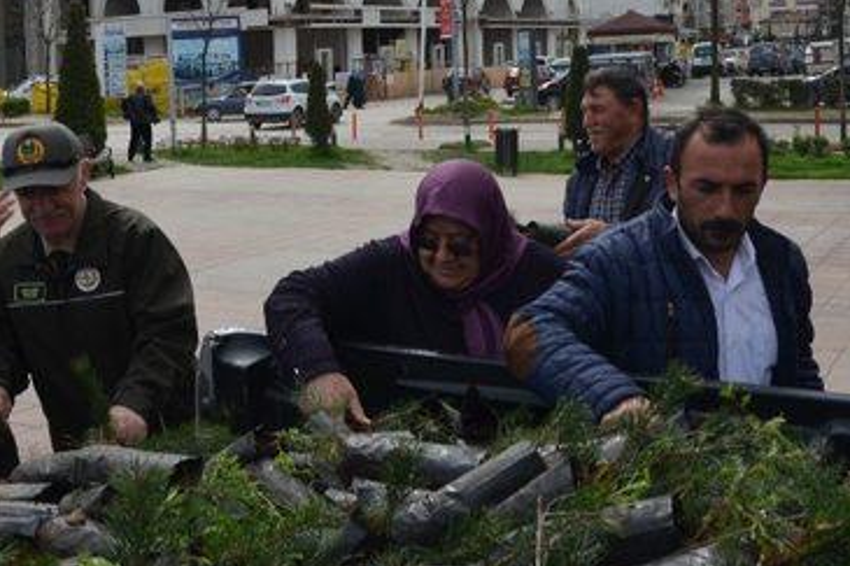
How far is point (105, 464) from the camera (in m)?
2.363
